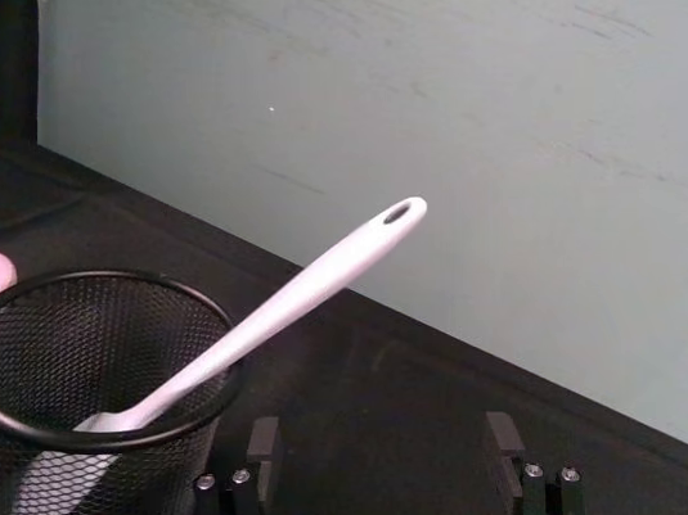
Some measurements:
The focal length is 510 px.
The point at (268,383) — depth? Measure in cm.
32.3 cm.
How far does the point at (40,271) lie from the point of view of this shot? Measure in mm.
348 mm.
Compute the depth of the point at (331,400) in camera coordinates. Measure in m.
0.324 m.
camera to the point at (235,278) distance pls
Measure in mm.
405 mm.
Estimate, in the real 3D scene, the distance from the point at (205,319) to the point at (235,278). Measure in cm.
20.0 cm.
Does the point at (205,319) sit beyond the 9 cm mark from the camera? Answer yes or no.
Yes.
